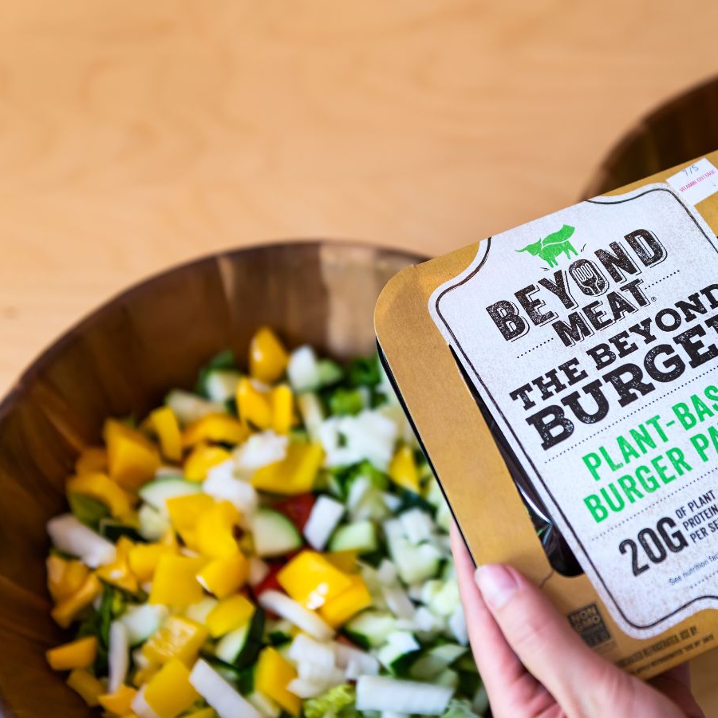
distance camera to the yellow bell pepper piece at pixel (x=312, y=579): 426 millimeters
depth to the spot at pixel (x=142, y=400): 477 millimeters
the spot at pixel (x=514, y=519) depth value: 339 millimeters
